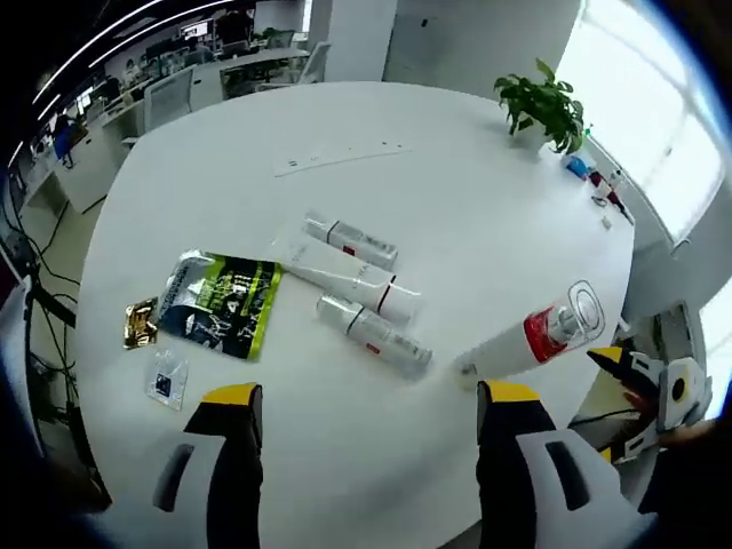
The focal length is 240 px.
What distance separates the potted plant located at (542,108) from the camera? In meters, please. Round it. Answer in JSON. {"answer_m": 0.48}
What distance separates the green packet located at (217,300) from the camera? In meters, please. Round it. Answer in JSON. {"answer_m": 0.24}
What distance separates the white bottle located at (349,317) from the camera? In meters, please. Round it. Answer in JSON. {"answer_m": 0.23}
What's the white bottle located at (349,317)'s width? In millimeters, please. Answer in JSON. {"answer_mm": 31}
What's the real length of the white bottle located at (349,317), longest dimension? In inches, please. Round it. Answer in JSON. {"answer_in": 5}
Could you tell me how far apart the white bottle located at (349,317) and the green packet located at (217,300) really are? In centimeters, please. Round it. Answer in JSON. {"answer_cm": 16}
